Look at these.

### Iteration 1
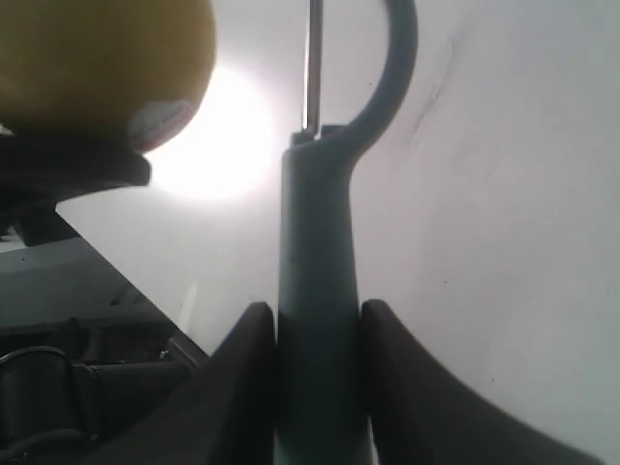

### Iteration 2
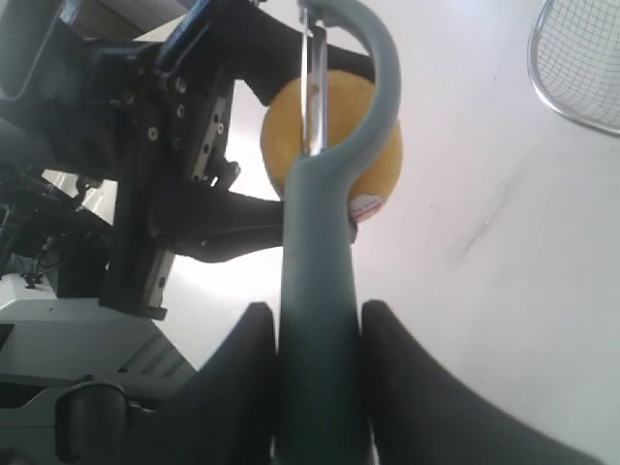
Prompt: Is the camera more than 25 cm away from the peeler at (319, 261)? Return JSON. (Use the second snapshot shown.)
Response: {"value": false}

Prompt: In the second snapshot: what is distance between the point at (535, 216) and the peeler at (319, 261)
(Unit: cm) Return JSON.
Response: {"value_cm": 30.7}

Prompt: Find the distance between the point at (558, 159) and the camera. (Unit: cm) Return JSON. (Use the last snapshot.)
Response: {"value_cm": 37.2}

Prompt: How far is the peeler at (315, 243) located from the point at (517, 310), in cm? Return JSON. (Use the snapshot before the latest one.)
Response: {"value_cm": 18.4}

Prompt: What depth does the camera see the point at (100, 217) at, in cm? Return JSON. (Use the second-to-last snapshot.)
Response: {"value_cm": 72.2}

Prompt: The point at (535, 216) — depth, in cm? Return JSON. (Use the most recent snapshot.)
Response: {"value_cm": 36.4}

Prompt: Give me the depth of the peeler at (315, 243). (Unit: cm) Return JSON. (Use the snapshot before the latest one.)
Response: {"value_cm": 11.0}

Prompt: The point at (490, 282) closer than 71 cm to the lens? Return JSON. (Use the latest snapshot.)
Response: {"value": true}

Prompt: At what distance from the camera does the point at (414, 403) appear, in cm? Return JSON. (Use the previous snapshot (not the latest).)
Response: {"value_cm": 7.2}

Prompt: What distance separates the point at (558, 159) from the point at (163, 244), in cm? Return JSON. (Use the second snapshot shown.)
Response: {"value_cm": 30.9}

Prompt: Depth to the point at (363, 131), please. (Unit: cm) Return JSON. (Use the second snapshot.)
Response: {"value_cm": 13.2}

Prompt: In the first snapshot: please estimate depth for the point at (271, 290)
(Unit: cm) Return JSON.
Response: {"value_cm": 40.2}

